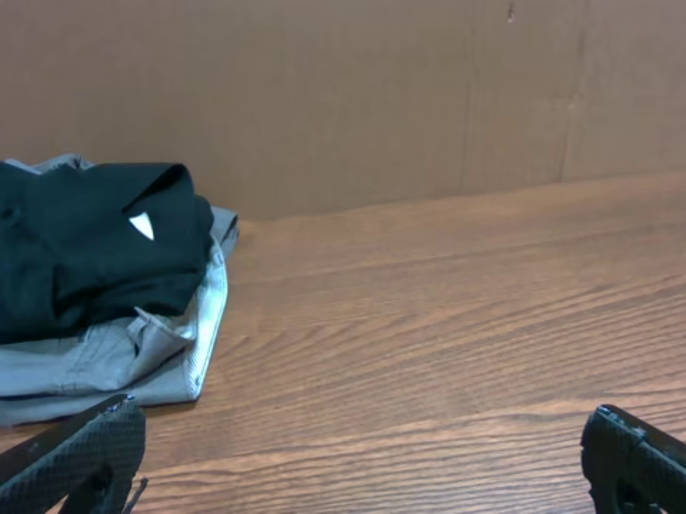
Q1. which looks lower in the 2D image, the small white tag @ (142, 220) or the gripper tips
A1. the gripper tips

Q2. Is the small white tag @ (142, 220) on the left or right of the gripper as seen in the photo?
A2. left

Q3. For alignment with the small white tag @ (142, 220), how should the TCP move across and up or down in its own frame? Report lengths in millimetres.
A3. left 194, then down 74

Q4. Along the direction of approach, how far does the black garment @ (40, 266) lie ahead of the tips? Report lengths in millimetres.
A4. 219

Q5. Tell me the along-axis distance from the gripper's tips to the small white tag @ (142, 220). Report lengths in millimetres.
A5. 301

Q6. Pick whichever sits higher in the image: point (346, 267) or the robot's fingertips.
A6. point (346, 267)

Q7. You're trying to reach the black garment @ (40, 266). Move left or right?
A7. left

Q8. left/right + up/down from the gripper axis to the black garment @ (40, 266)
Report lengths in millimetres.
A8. left 231, then down 76

